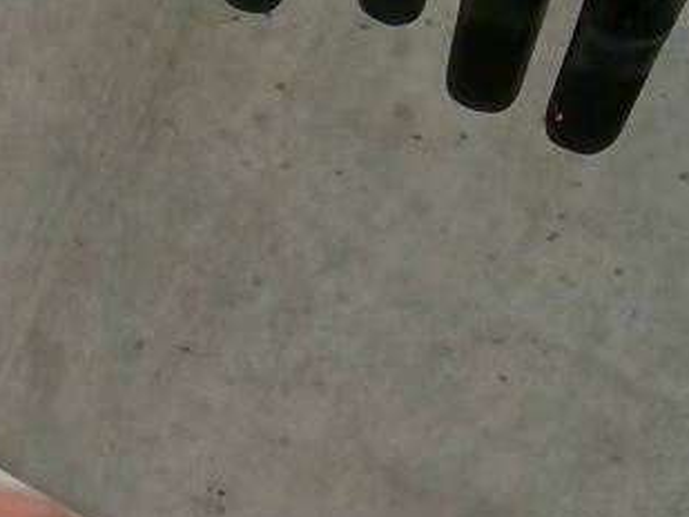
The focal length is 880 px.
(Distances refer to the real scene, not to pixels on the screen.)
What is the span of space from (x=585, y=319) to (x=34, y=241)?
430mm

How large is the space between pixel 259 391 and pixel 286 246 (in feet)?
0.377

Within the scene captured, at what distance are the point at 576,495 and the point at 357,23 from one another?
0.383 m

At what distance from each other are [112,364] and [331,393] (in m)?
0.179

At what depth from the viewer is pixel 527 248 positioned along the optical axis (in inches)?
26.14

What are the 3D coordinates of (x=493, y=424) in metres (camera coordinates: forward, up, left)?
(0.668, -0.125, -0.110)

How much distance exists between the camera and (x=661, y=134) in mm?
655

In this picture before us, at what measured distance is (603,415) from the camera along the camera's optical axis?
0.662 meters

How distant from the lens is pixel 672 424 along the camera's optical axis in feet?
2.159

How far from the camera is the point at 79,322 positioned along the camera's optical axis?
2.280ft

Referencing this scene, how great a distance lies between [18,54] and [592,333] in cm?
49.1

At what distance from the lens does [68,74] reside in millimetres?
692

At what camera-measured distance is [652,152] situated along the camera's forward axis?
2.152ft

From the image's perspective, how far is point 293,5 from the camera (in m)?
0.675

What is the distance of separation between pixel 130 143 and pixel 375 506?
1.125 feet

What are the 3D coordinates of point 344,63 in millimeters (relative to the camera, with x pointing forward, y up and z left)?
(673, 143, 2)

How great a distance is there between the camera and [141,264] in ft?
2.263

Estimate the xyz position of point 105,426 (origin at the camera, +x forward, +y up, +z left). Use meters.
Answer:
(0.694, -0.138, 0.195)
